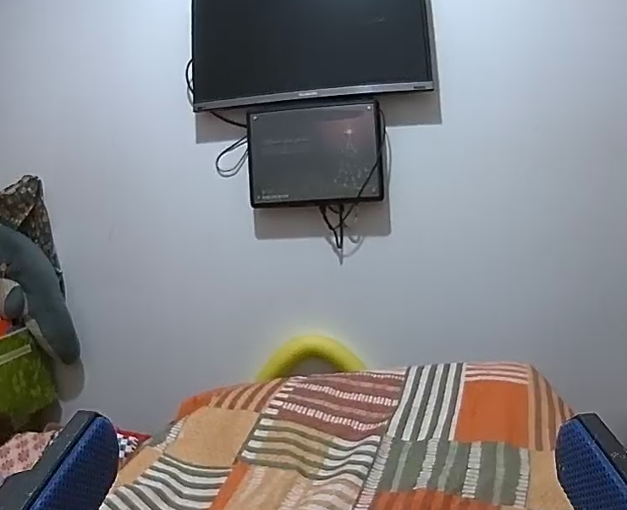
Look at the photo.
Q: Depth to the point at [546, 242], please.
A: 1461 millimetres
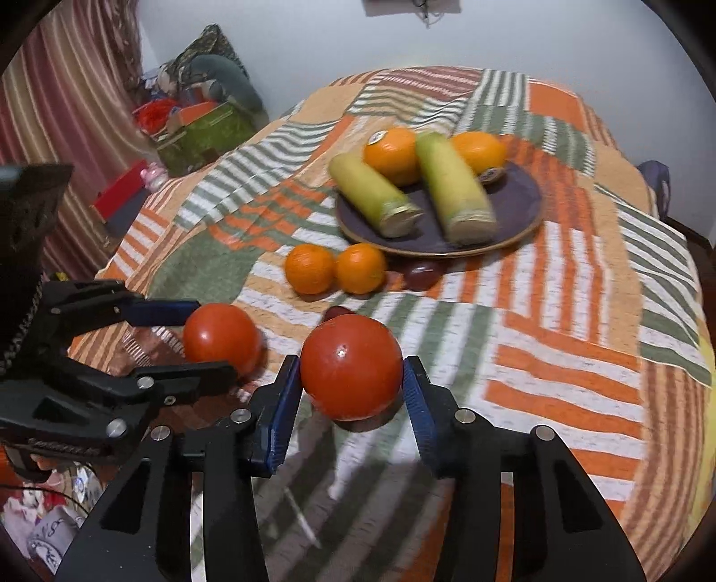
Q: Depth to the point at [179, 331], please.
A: 195 millimetres
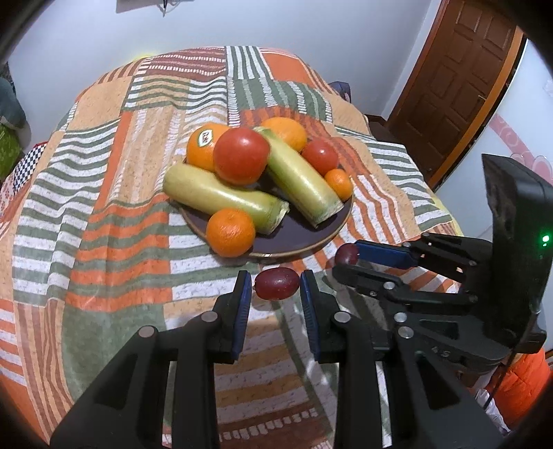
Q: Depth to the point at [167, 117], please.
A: 266 millimetres
